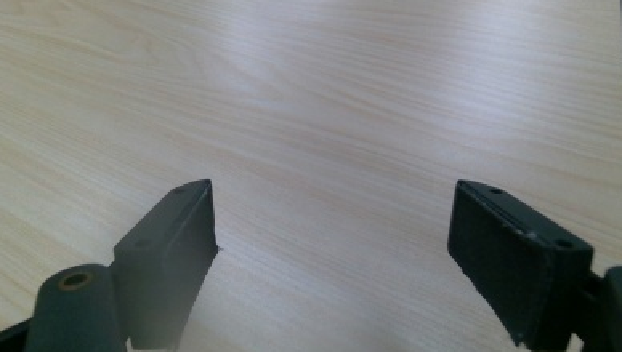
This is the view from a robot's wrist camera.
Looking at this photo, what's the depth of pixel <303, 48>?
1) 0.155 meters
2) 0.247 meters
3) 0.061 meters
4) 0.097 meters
2
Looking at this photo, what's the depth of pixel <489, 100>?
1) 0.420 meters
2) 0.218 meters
2
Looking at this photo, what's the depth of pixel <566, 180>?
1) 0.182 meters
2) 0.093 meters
1
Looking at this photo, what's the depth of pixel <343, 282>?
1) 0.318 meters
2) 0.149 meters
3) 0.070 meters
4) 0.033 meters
2
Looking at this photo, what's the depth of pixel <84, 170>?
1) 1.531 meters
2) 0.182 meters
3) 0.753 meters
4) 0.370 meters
2
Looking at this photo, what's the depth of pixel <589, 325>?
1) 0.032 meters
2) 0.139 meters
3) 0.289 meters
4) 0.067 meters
4
